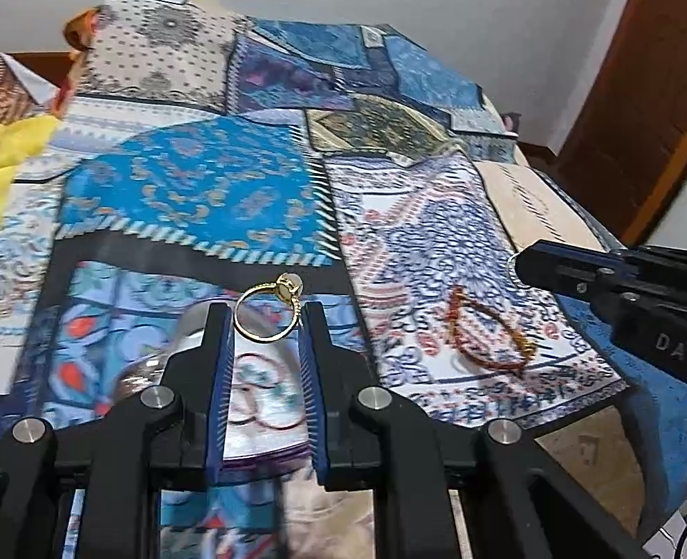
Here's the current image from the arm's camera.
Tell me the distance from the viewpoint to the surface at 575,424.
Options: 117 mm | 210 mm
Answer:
210 mm
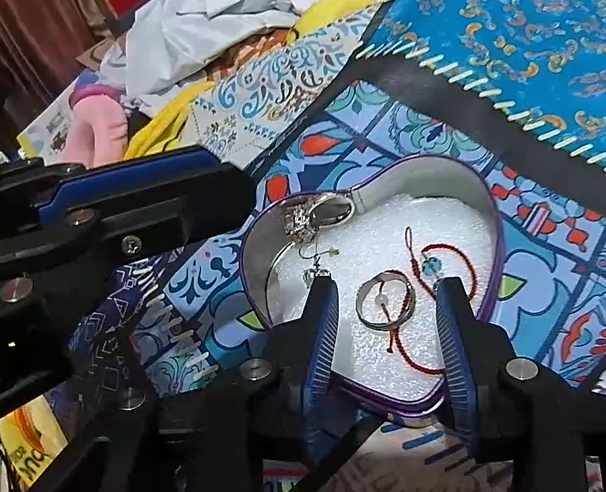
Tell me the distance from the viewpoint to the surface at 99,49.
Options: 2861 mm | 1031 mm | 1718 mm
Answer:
1031 mm
